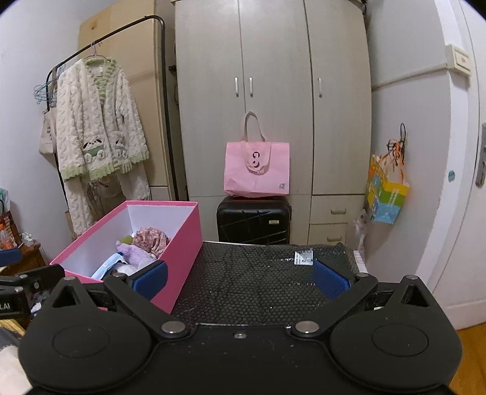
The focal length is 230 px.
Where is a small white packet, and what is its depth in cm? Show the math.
Location: (303, 257)
Edge pixels: (294, 257), (313, 257)
Size in pixels = 313 − 294 = 19 px
Actual size ≈ 4.1 cm
Distance from the camera = focal length × actual size ÷ size in pixels = 230 × 4.1 ÷ 19 = 49.6 cm
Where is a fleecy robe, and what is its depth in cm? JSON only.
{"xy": [97, 127], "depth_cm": 90.3}
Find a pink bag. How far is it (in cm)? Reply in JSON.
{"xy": [256, 170], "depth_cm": 107.6}
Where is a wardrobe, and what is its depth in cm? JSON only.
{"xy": [273, 91], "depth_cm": 102.4}
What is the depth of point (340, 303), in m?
0.07
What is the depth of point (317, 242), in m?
1.36
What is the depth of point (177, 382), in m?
0.04
